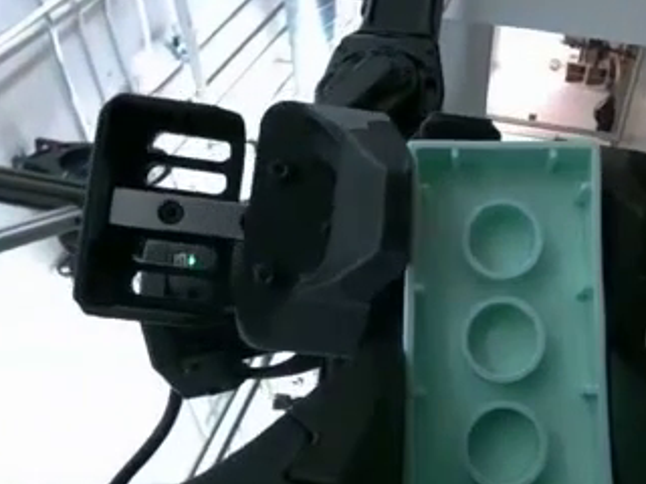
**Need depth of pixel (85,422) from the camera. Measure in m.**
3.321 m

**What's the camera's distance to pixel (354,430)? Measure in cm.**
7.0 cm

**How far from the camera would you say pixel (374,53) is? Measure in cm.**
29.1 cm

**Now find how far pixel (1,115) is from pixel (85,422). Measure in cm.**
153.2 cm

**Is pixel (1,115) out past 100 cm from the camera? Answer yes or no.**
yes

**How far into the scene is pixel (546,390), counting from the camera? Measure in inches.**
3.5 in

